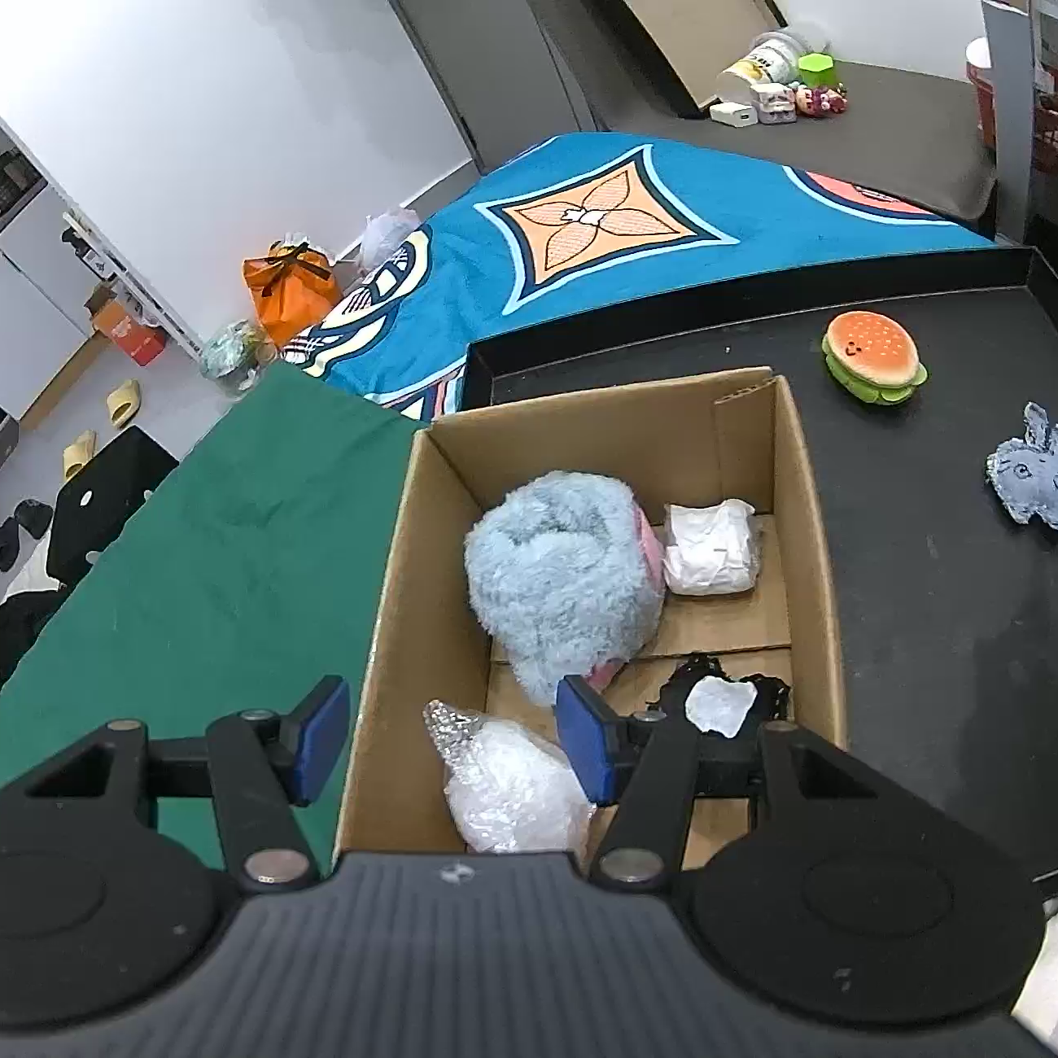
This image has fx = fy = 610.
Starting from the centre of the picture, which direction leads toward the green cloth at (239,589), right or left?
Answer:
left
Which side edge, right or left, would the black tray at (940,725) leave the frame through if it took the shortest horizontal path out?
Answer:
right
